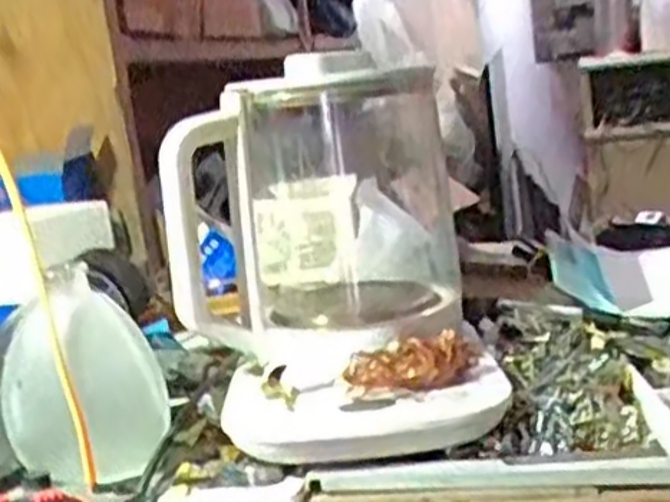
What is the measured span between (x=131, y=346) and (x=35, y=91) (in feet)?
1.881

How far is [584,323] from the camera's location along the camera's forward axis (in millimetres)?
614

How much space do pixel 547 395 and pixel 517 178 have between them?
151.5cm

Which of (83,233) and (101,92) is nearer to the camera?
(83,233)

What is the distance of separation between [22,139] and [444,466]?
0.723 metres

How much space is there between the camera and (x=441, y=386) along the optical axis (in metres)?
0.537

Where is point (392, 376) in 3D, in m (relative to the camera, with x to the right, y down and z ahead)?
(0.033, 0.072, 0.541)

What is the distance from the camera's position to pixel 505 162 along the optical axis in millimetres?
2013

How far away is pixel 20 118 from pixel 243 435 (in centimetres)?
63.8

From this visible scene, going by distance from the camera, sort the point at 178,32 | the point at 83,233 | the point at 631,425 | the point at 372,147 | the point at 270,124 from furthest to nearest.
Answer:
the point at 178,32 > the point at 83,233 > the point at 372,147 > the point at 270,124 > the point at 631,425

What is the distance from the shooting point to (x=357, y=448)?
51.5 centimetres

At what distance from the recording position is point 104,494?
493 mm

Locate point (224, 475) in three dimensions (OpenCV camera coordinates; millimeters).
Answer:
(-62, 127, 532)

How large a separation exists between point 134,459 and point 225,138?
20.0 cm

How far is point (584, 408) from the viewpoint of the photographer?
533 millimetres

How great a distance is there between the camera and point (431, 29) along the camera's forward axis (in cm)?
281.7

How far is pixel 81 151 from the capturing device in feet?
3.353

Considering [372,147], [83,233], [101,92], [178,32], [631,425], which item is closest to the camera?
[631,425]

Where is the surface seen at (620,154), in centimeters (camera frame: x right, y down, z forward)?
(71.0, -24.1, 236.3)

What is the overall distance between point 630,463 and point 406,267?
0.798 ft

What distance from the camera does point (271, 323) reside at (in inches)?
23.84

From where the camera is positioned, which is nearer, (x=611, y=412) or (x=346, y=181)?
(x=611, y=412)

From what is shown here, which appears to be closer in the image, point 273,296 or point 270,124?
point 270,124
